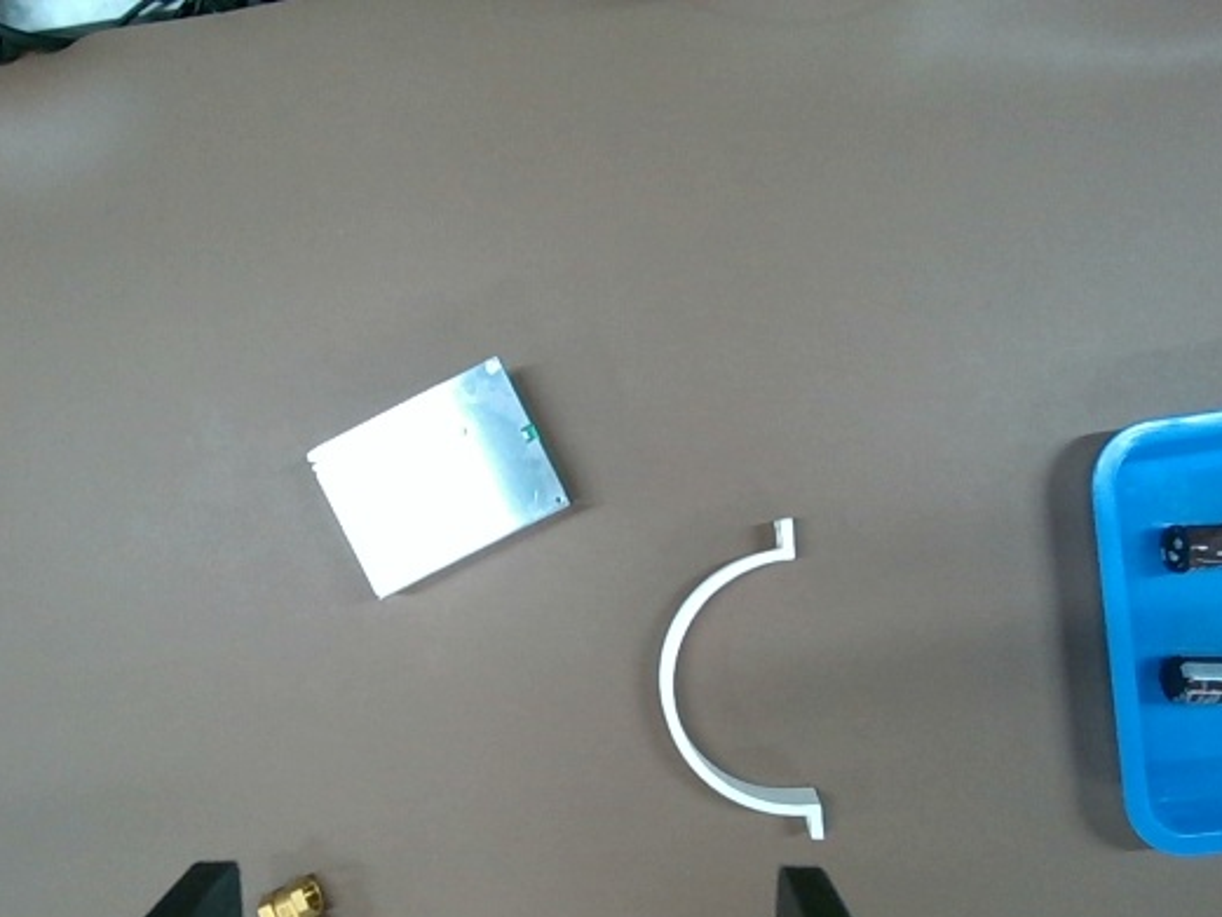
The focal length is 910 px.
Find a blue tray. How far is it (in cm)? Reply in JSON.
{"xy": [1211, 775], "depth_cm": 56.8}
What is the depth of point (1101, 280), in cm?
55.3
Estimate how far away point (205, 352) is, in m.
0.58
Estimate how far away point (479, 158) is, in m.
0.57
